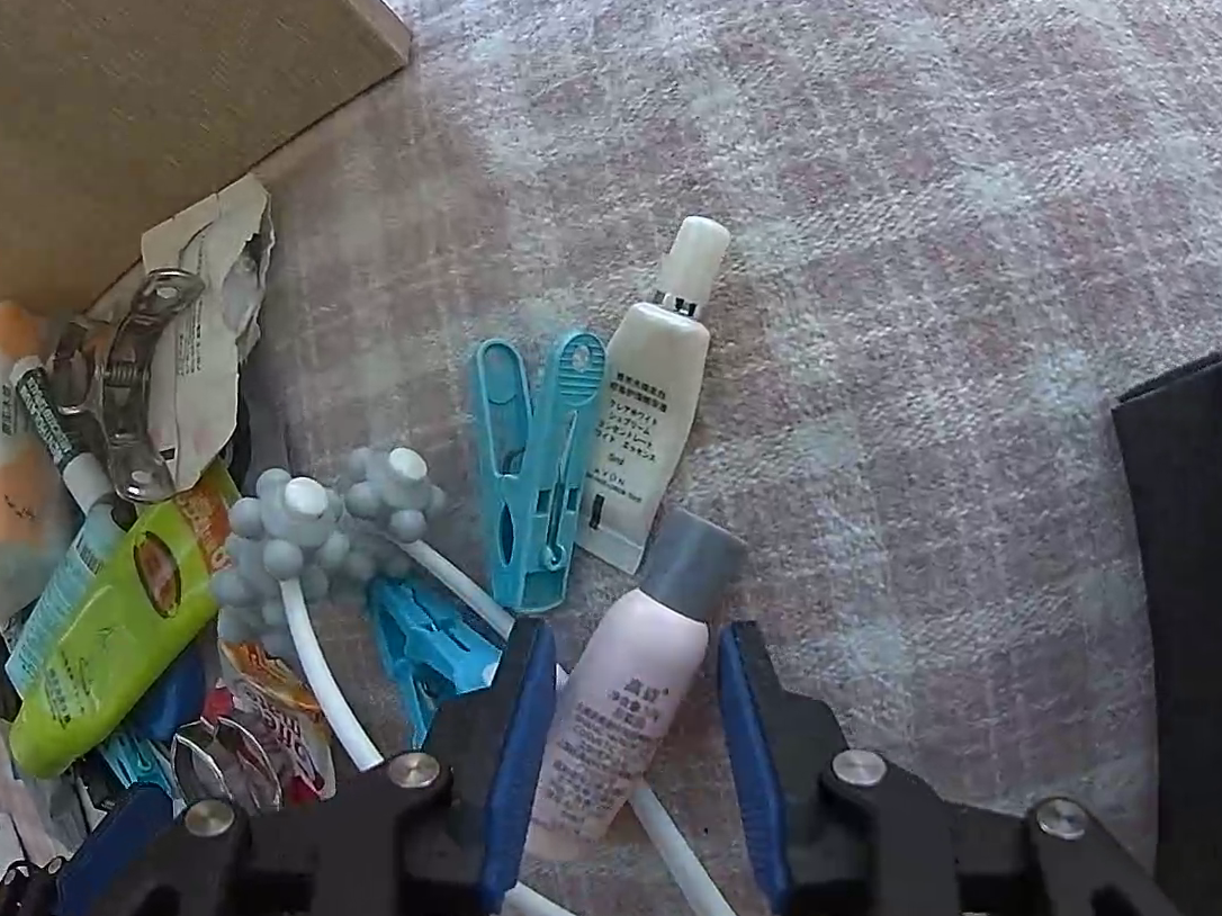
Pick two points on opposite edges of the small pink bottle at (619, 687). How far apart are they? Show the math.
True size ~ 1.9 cm
Opposite edges: (576, 665), (673, 715)
Size in the image = sqrt((673 - 576)**2 + (715 - 665)**2) = 109 px
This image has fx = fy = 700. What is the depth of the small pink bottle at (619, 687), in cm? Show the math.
Distance from the camera = focal length * true size / size in the image = 700 * 1.9 / 109 = 12.2 cm
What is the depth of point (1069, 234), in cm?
10.8
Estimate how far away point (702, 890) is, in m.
0.115
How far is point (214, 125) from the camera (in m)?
0.159
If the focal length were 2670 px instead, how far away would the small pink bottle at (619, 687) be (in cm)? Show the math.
Distance from the camera = focal length * true size / size in the image = 2670 * 1.9 / 109 = 46.5 cm
